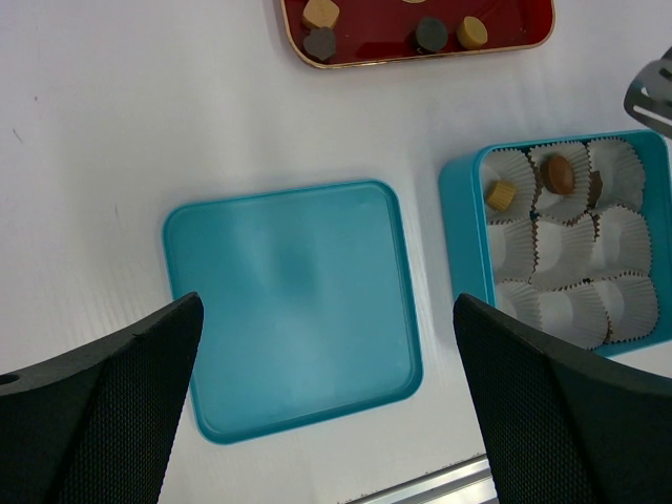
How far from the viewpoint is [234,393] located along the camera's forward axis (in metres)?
0.321

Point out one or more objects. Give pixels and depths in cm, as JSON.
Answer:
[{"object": "red tray", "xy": [369, 37], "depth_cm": 33.4}, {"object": "lid", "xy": [295, 305], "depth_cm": 33.1}, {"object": "blue box", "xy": [461, 240], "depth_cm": 33.6}]

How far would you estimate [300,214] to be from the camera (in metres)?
0.329

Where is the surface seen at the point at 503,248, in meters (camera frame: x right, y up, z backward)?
(0.145, 0.005, -0.359)

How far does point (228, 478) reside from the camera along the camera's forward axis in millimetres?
322

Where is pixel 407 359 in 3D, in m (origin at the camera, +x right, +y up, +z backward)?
(0.061, -0.091, -0.355)

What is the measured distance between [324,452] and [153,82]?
319mm

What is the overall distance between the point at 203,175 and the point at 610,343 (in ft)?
1.241

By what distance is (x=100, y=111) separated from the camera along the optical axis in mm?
292

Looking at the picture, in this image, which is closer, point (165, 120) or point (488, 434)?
point (488, 434)

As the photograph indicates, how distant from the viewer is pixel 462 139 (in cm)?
36.1

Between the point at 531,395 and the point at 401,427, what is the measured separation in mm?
290

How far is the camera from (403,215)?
35.1 cm

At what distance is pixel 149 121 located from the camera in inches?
11.83

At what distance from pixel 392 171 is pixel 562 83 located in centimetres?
19.3

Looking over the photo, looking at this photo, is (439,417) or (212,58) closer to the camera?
(212,58)

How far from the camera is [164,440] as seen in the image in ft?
0.376

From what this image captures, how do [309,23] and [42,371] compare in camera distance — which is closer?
[42,371]
